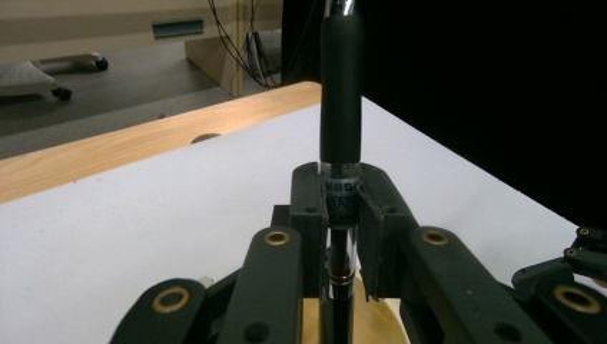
I want to know how far the pen located at x=341, y=108 is from the camera.
[A] 31.7 cm
[B] 8.5 cm
[C] 13.2 cm
[D] 20.5 cm
=> B
Say the depth of the spot at pixel x=216, y=23.
[A] 90.9 cm
[B] 143.0 cm
=> B
Give me the range from the camera to the spot at pixel x=40, y=88.
[A] 14.3 cm
[B] 64.6 cm
[C] 137.3 cm
[D] 30.4 cm
=> C
Distance of the spot at pixel x=40, y=88 relative to the pen located at x=341, y=108?
[A] 178.5 cm
[B] 630.4 cm
[C] 271.8 cm
[D] 413.9 cm
=> A
From the camera, how far is the spot at pixel x=132, y=112?
[A] 143.6 cm
[B] 68.1 cm
[C] 15.3 cm
[D] 32.3 cm
=> A
How far does the spot at pixel x=69, y=313 lie from the point of view of this shot?
[A] 40.5 cm
[B] 20.9 cm
[C] 78.3 cm
=> B
Can you tell how far the spot at pixel x=314, y=280 is from the camera?
[A] 12.4 cm
[B] 19.4 cm
[C] 7.9 cm
=> C
